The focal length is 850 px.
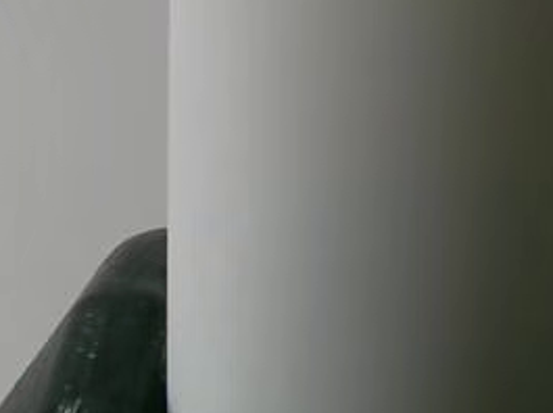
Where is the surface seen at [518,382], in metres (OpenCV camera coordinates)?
(0.017, 0.012, 0.059)

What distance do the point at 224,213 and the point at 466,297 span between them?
0.02 m

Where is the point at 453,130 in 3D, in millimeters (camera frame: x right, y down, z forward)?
(12, -5, 56)

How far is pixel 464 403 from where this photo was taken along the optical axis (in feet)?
0.19

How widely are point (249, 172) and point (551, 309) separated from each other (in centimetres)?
2.3

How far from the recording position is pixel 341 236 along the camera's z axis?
56 millimetres

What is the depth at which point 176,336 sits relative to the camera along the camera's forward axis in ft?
0.21

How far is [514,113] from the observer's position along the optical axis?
0.184ft

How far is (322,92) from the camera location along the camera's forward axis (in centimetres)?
5.6

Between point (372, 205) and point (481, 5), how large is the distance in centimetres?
1.5

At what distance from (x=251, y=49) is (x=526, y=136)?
0.064ft

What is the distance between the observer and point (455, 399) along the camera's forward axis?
58 millimetres

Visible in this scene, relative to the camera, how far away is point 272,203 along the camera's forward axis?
0.06 meters

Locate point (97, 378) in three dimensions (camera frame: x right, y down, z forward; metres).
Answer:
(-0.013, 0.013, 0.062)

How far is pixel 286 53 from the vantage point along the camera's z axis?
0.06m

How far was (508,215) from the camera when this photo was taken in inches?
2.25

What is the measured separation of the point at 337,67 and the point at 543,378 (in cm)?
2.6
